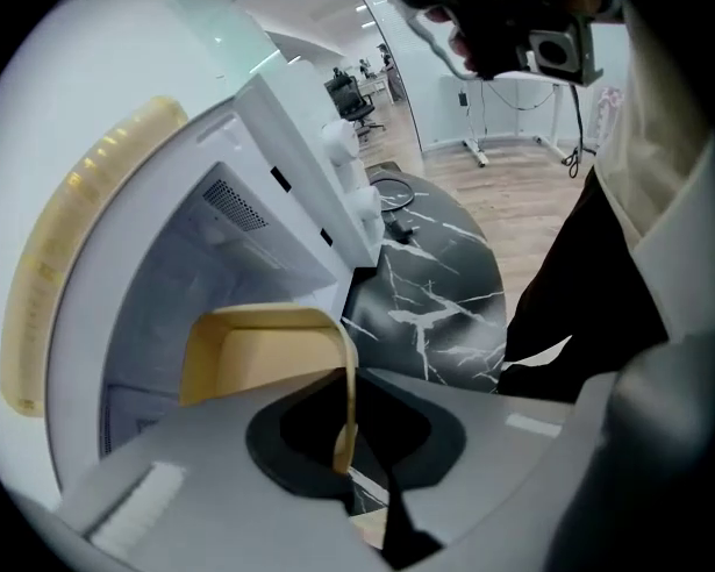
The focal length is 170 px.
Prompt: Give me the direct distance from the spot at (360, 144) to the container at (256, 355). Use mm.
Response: The 3D distance between the spot at (360, 144) and the container at (256, 355) comes to 3206 mm.

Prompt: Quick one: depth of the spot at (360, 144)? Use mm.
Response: Relative to the camera, the spot at (360, 144) sits at a depth of 2349 mm.

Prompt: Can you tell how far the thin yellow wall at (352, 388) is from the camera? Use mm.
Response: The scene depth at the thin yellow wall at (352, 388) is 102 mm.

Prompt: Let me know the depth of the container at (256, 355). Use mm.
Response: The distance from the camera to the container at (256, 355) comes out to 147 mm.

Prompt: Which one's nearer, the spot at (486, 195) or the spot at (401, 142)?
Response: Of the spot at (486, 195) and the spot at (401, 142), the one in front from the camera's view is the spot at (486, 195).

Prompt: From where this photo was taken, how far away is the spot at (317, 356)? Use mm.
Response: The spot at (317, 356) lies at roughly 138 mm from the camera.

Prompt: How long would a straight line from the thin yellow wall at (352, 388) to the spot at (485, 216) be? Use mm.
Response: Measured point to point, the thin yellow wall at (352, 388) and the spot at (485, 216) are 1385 mm apart.

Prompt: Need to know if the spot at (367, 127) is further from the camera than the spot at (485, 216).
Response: Yes

